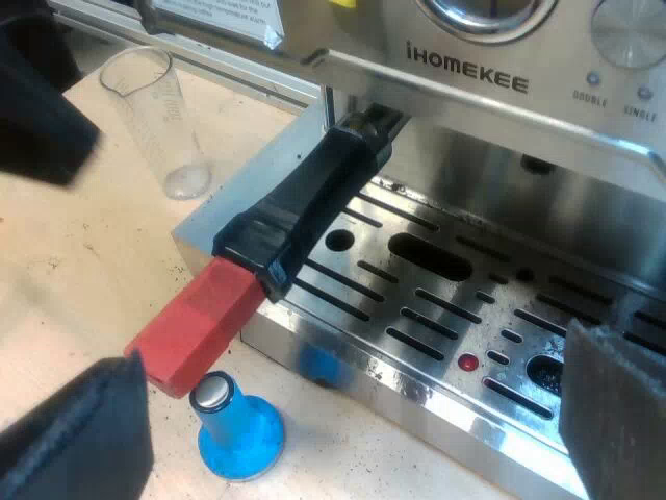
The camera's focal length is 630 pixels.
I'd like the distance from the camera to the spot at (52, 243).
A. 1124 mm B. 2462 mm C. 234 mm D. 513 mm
D
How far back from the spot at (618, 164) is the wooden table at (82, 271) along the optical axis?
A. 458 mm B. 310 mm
B
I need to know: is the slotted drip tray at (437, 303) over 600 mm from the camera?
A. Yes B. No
B
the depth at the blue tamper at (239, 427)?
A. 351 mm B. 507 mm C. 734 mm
A
